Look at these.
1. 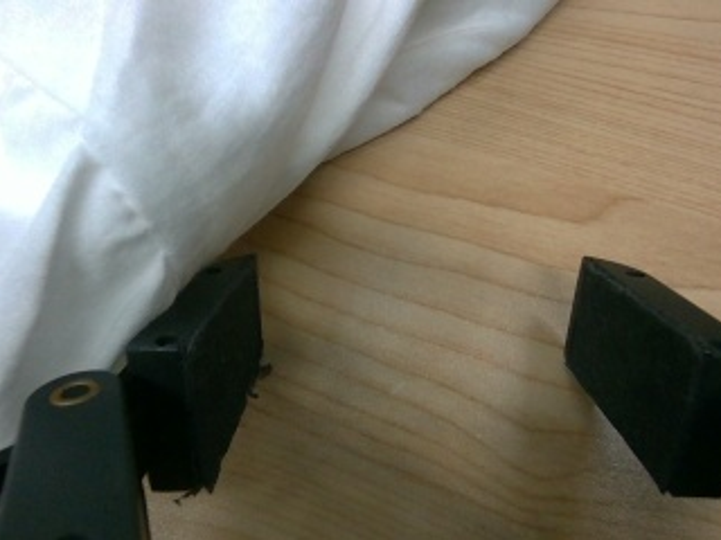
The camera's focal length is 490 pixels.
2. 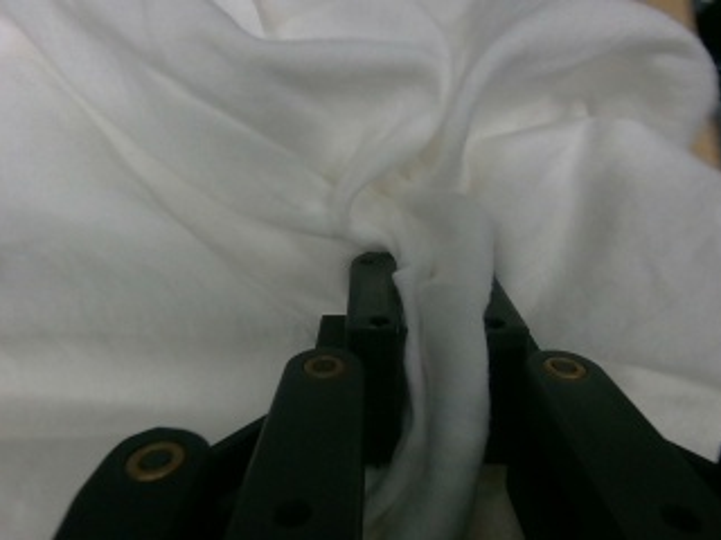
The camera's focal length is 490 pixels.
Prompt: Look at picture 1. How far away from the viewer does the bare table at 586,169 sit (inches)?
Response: 5.2 in

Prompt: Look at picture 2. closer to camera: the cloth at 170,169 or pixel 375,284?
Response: pixel 375,284

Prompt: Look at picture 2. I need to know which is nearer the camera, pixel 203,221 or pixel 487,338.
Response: pixel 487,338

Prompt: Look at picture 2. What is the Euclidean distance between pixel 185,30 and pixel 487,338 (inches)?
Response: 3.9 in

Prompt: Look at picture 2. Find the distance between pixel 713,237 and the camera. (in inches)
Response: 4.6 in

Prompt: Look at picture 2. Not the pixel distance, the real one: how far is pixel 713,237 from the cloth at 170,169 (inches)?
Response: 5.2 in

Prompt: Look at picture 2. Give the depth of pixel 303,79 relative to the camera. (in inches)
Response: 4.8 in

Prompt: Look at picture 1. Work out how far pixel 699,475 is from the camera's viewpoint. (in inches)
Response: 2.7 in

